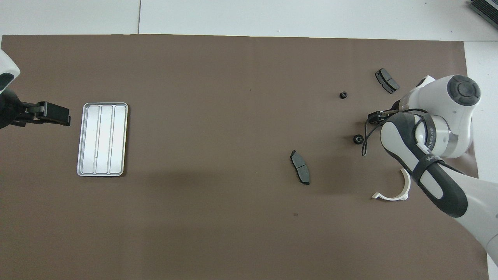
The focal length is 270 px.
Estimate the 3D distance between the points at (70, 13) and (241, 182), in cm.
84.4
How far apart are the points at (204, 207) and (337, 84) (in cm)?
60.1
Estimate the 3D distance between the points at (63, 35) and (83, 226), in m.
0.655
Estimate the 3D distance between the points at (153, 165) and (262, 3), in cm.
68.2
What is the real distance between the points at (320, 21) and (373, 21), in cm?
18.6
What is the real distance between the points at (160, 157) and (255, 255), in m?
0.435
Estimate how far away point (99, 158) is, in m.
0.859
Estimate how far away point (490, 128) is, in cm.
89.2
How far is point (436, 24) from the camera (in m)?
0.942
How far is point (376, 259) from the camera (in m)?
0.830
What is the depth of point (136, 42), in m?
0.924
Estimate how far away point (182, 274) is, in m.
0.821
